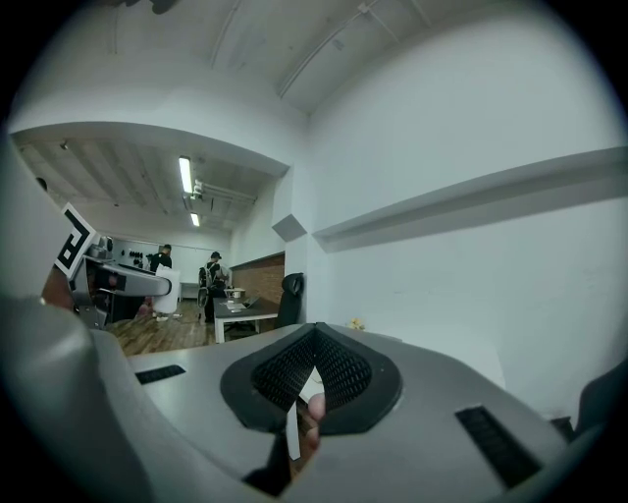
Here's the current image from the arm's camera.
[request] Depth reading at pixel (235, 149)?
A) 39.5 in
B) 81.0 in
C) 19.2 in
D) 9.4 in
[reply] A
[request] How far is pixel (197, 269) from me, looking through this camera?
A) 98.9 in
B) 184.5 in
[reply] B
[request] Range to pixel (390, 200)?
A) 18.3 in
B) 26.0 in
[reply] B
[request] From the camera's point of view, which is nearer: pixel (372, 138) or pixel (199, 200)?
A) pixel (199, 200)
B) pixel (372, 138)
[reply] B
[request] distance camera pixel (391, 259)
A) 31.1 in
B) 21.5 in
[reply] A
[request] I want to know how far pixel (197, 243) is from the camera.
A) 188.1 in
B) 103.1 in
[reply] A
